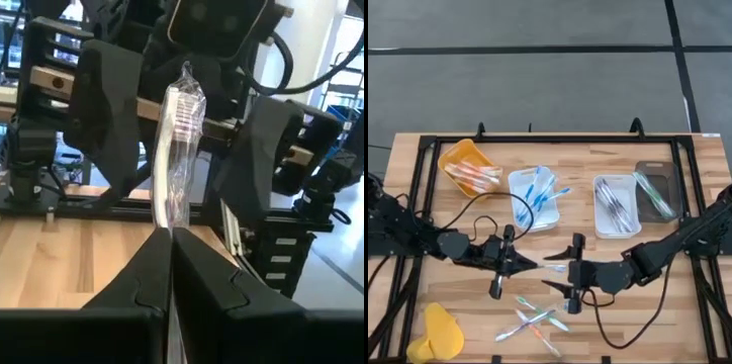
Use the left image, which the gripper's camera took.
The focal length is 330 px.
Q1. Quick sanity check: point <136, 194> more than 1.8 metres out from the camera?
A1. No

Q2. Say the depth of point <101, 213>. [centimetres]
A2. 60.3 centimetres

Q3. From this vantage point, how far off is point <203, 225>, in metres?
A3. 0.661 metres

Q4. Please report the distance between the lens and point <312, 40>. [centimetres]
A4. 400.4 centimetres

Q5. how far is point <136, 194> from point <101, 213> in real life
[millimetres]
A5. 131 millimetres

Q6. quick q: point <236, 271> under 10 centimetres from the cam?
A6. Yes

